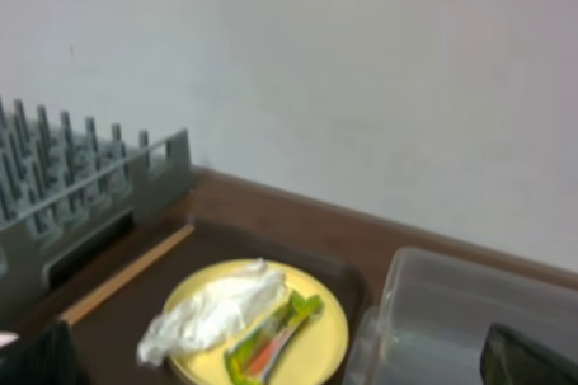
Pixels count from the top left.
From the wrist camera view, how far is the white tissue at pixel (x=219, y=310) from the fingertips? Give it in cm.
The white tissue at pixel (x=219, y=310) sits 34.6 cm from the gripper's fingertips.
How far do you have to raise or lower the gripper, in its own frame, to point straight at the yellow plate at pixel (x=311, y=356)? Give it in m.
The gripper's vertical error to the yellow plate at pixel (x=311, y=356), expressed in its own frame, is 0.224 m down.
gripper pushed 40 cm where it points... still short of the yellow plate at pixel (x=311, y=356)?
Nope
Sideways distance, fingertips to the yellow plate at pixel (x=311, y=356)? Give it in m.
The lateral offset of the yellow plate at pixel (x=311, y=356) from the gripper fingertips is 0.036 m to the right.
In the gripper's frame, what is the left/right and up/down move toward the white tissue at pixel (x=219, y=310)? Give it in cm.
The sideways and vertical offset from the gripper's axis to the white tissue at pixel (x=219, y=310) is 5.8 cm to the left and 20.5 cm down.
